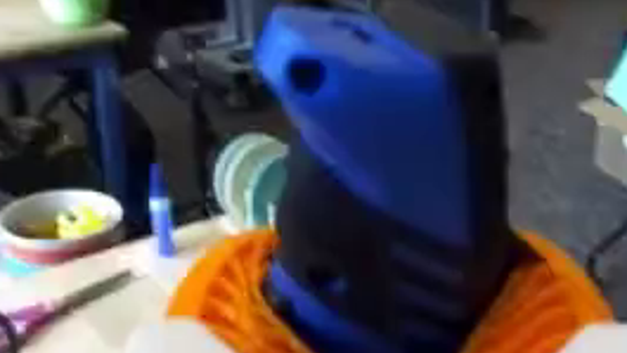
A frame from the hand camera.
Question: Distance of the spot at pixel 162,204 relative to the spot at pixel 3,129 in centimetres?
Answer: 183cm.

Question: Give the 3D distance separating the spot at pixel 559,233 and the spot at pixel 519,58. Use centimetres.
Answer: 211cm.

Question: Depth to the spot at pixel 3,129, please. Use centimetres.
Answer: 275cm.

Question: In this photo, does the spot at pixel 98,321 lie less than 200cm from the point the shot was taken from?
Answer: Yes.

